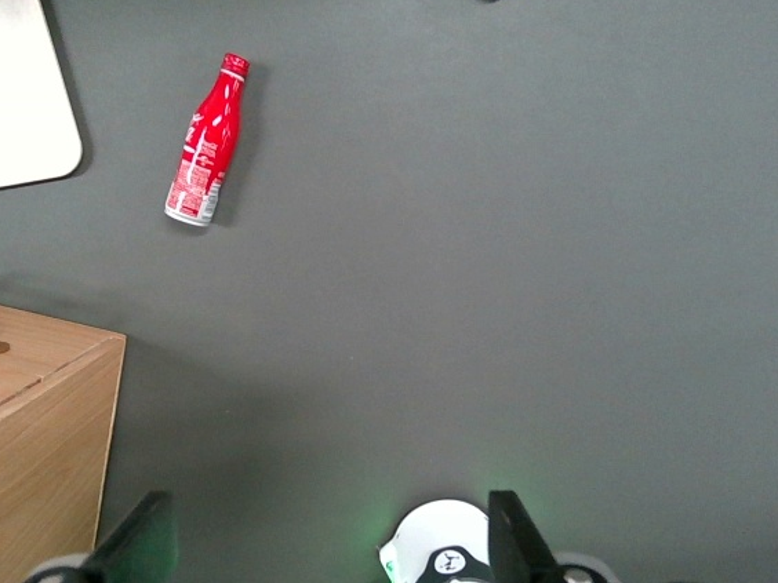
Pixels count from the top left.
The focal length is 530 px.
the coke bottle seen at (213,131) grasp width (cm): 5.1
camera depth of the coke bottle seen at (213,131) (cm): 57.5
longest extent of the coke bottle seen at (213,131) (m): 0.188
